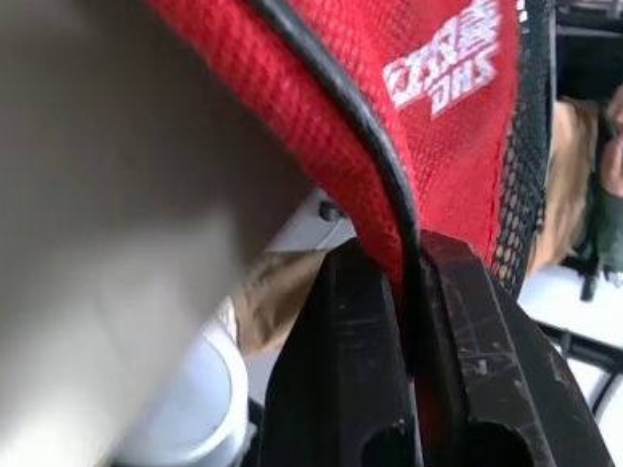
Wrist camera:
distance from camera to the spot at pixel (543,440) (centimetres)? about 6 cm
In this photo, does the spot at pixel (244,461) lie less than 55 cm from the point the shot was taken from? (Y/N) Y
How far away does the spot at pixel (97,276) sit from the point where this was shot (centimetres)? about 10 cm
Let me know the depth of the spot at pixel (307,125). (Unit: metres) about 0.07 m
